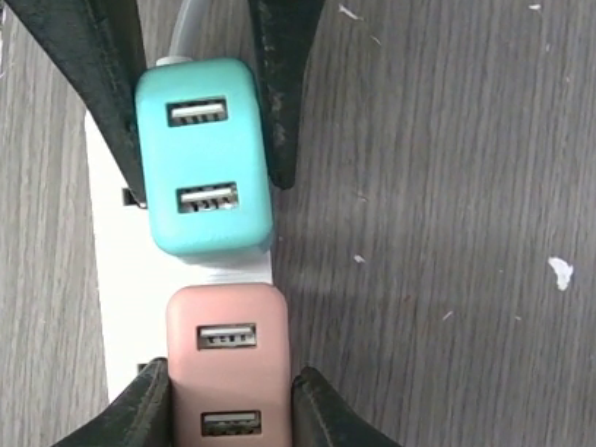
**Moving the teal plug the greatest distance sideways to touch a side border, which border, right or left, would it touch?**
right

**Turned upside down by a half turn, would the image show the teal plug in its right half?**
yes

